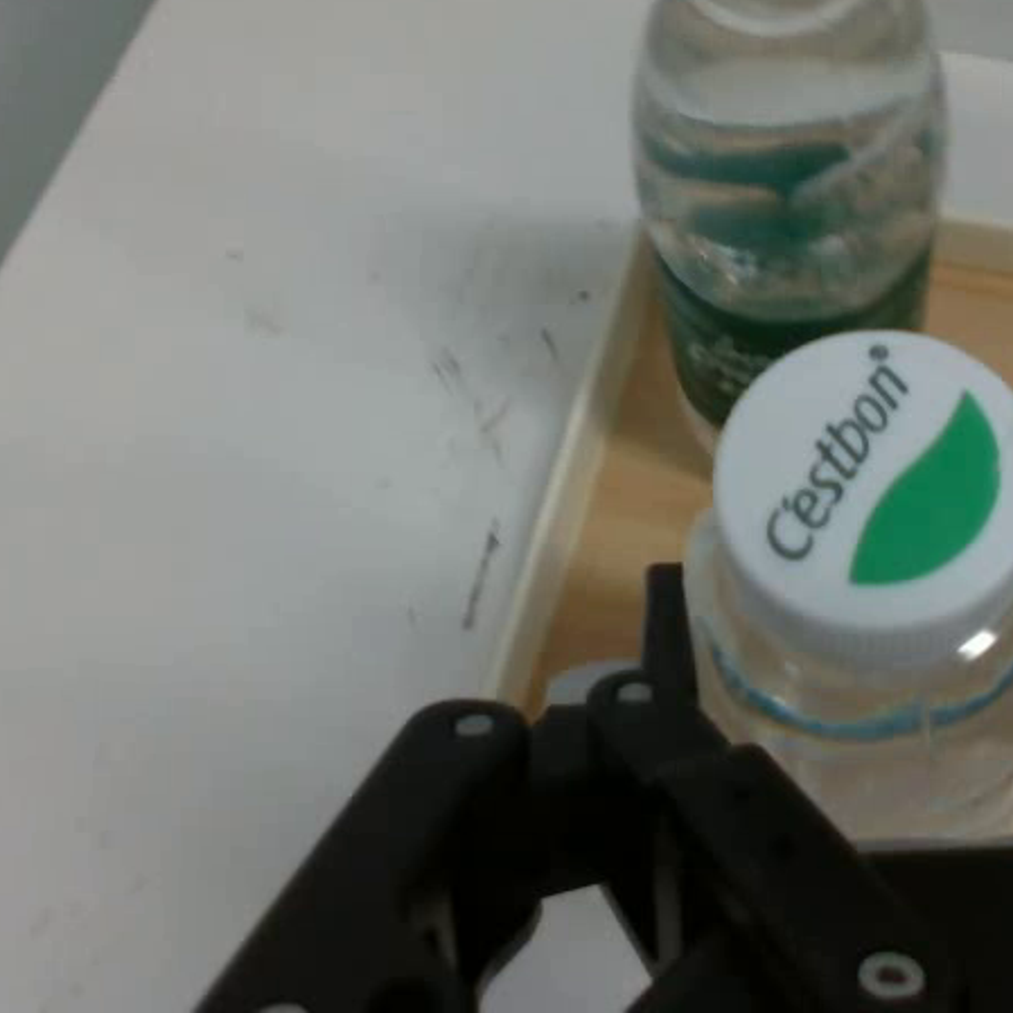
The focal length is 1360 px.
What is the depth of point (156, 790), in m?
0.357
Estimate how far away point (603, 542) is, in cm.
37.1
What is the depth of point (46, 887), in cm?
35.0
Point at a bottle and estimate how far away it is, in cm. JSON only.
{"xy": [788, 111], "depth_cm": 22.9}
